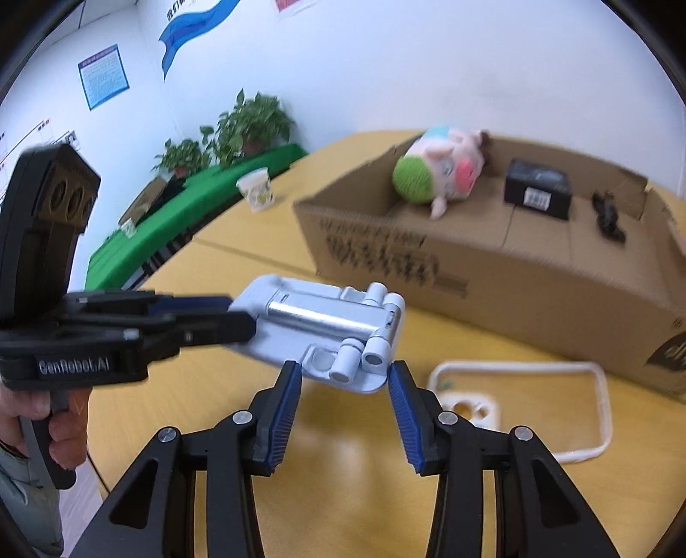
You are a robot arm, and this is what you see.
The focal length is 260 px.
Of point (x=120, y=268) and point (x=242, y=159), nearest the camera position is point (x=120, y=268).
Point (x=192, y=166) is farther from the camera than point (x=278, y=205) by 112.5 cm.
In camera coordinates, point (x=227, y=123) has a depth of 98.0 cm.
